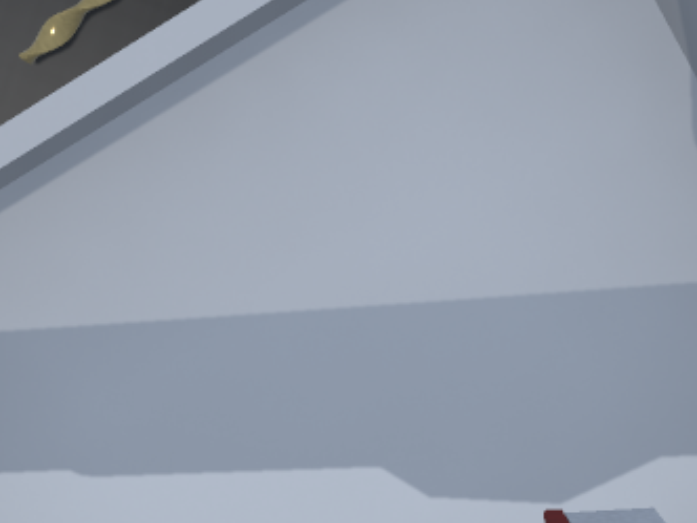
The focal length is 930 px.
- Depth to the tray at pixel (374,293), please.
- 15.0 cm from the camera.
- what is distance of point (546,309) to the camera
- 14.9 cm from the camera.
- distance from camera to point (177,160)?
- The camera is 14.7 cm from point (177,160).
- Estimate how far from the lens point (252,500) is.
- The camera is 15.6 cm from point (252,500).
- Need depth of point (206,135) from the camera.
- 14.6 cm.
